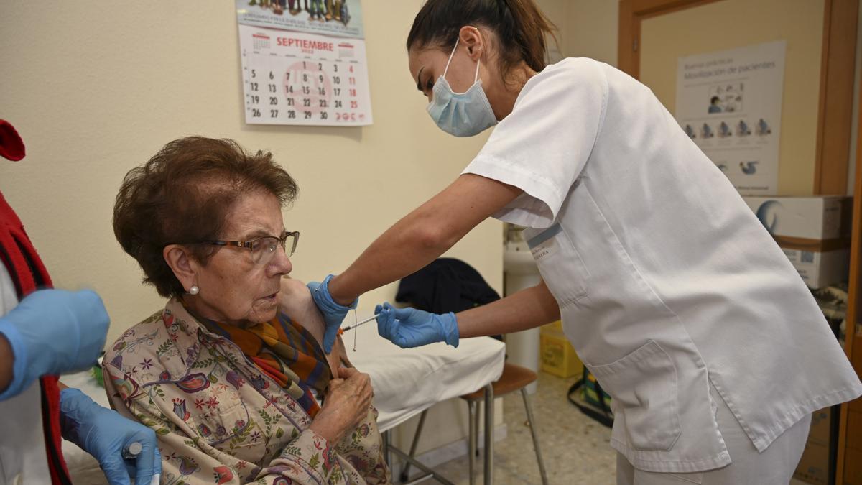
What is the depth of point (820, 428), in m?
2.322
